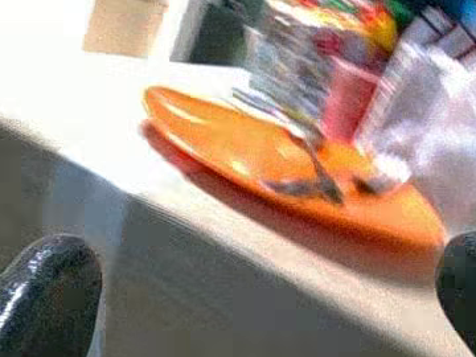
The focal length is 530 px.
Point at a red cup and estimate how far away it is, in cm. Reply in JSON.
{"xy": [355, 82], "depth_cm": 55.7}
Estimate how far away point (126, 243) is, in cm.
27.9
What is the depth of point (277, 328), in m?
0.26
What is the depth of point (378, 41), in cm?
65.4
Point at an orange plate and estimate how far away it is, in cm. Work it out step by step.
Pixel: (237, 152)
Opposite edges: (152, 123), (438, 218)
Apparent span = sqrt((438 - 152)^2 + (218 - 123)^2) = 301 px
True span: about 21.2 cm
Distance from the camera = focal length * true span / apparent span = 530 * 21.2 / 301 = 37.3 cm
